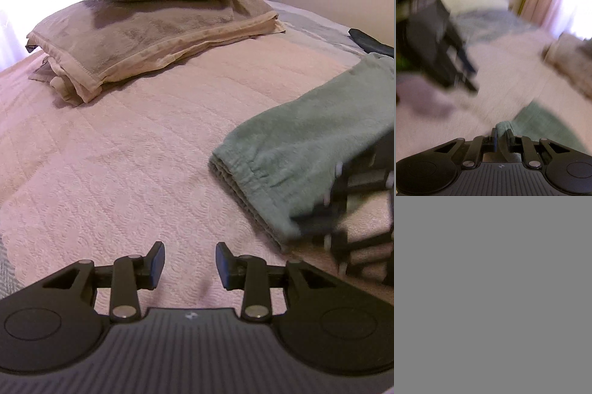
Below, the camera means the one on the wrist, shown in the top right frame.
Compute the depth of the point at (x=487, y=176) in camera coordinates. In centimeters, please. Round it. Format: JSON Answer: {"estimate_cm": 5}
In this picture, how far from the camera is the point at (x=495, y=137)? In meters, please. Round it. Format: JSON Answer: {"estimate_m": 0.10}
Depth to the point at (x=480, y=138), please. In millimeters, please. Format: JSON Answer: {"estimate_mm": 91}
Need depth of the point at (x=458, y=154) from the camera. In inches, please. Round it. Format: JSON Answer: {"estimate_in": 3}
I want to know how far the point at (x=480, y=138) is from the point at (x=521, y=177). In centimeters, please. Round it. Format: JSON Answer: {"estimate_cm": 5}
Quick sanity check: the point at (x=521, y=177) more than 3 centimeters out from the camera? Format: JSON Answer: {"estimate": true}
